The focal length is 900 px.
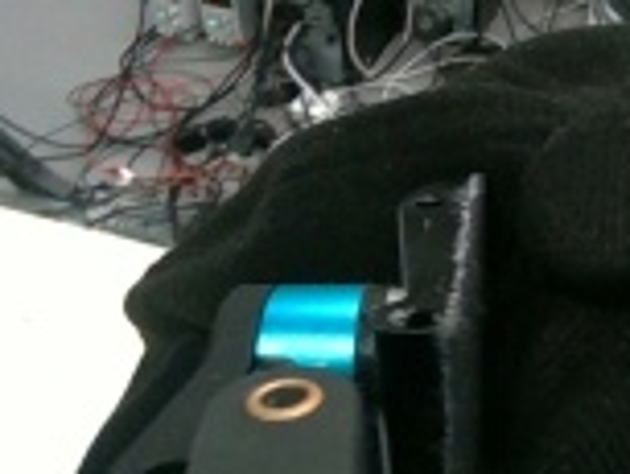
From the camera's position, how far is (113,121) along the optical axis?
1.67 metres

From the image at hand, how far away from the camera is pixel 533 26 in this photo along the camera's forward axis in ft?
5.76

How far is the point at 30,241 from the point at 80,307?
6.3 cm

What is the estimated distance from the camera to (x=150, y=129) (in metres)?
1.64

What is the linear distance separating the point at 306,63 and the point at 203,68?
213mm

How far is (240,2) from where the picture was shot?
1705mm

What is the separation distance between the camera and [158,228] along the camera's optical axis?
1431 millimetres

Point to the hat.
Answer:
[619,191]

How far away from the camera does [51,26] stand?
191.9 centimetres

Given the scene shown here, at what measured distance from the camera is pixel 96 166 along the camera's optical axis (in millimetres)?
1570

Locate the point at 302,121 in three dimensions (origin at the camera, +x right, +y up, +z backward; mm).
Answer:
(-14, 196, -1558)

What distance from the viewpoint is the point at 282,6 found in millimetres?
1603

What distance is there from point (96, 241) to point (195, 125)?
1110 millimetres

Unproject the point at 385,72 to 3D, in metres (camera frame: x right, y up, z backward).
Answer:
(0.132, 0.305, -1.665)
